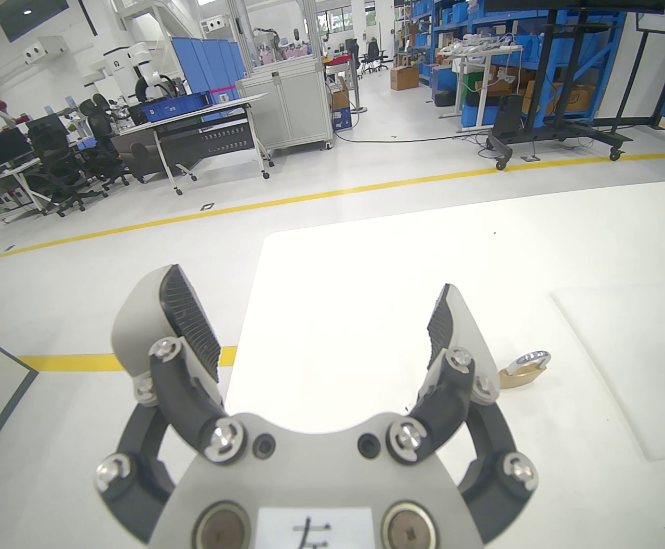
1. What's the z-distance of the surface at (401, 59) from the camera?
5.32 metres
2. how far is it the surface at (402, 64) to the padlock located at (523, 370)
7.21 metres
3. From the viewpoint of this shot, is the surface at (120, 170) under 2 metres away?
no
4. What's the distance from my viewpoint to the surface at (229, 198)?
2.64 metres
5. What distance is the padlock located at (523, 370) from the camera at?
0.23 metres
